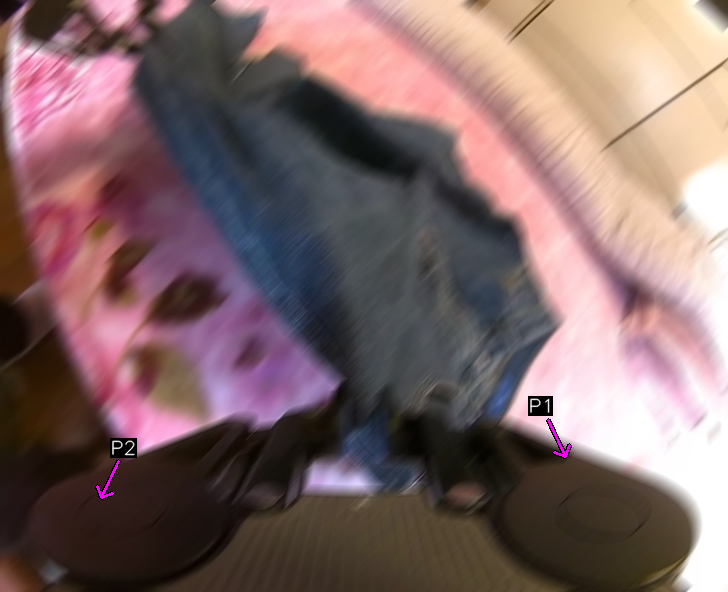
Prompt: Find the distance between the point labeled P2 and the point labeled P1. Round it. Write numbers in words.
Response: four inches

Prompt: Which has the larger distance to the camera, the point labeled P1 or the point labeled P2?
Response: the point labeled P1

